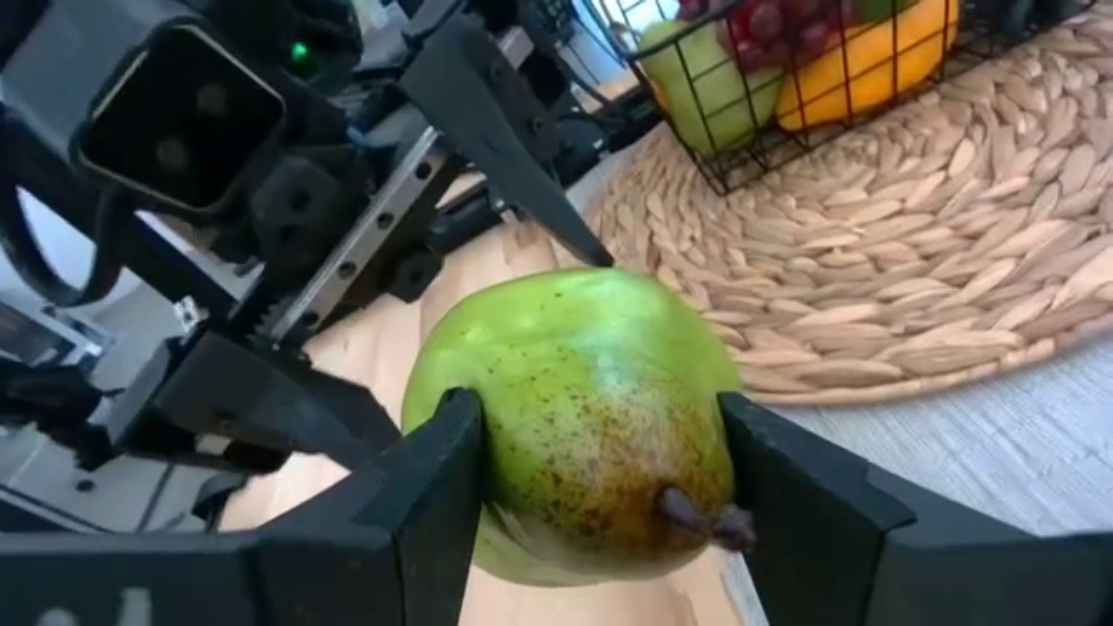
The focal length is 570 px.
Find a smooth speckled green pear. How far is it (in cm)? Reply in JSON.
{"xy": [574, 442], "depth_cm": 9.2}
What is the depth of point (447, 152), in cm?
18.6
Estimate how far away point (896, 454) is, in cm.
23.1
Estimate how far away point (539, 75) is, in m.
0.200
